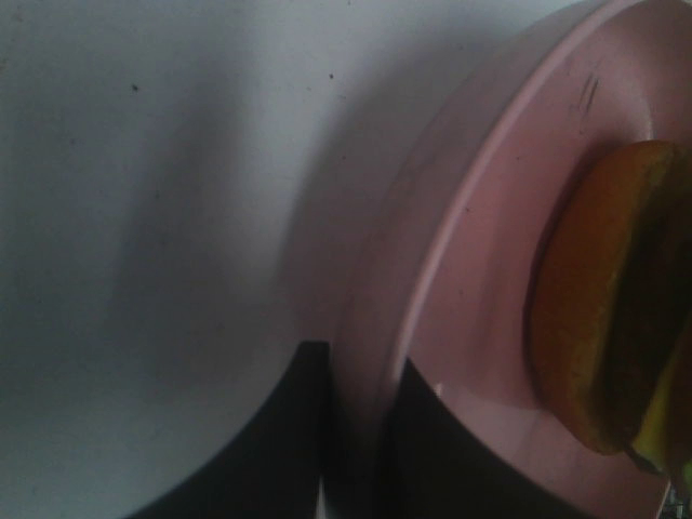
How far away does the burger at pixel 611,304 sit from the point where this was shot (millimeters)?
134 mm
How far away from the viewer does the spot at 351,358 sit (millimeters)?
93 mm
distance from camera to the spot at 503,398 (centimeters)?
15.0 cm
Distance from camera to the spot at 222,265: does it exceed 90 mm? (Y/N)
Y
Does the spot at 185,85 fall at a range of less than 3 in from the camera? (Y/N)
N
